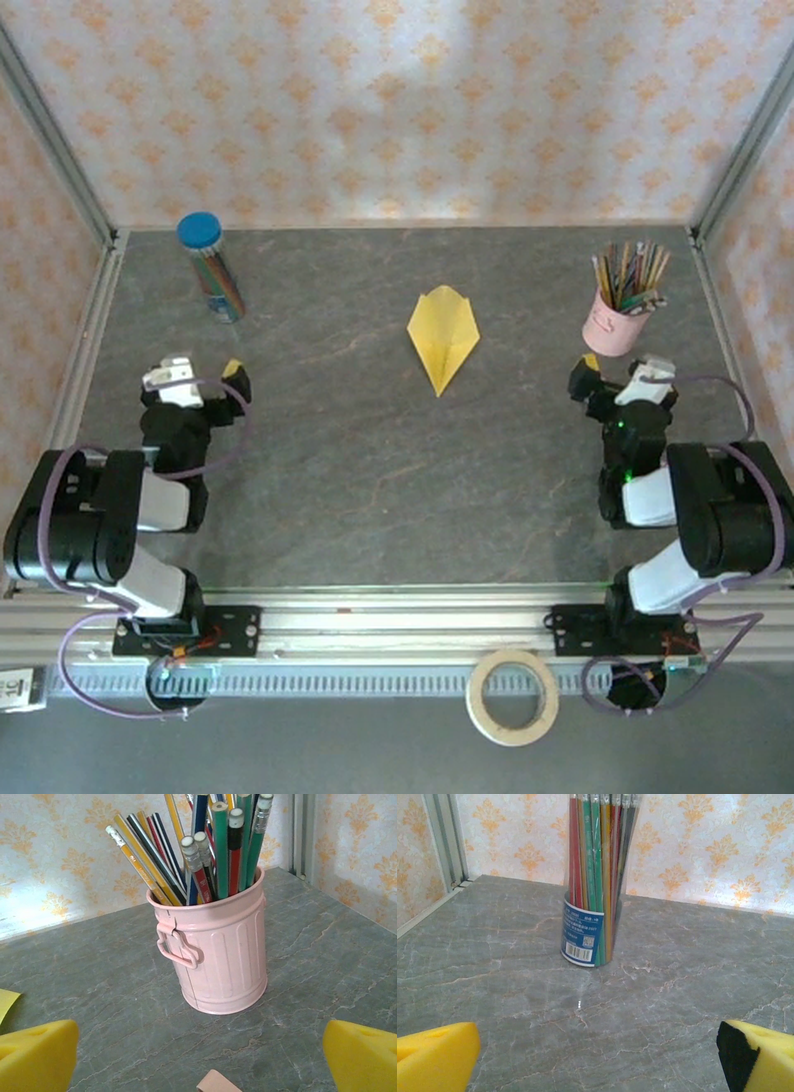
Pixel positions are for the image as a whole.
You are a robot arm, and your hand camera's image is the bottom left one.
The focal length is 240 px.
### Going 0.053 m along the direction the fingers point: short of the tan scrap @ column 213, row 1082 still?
no

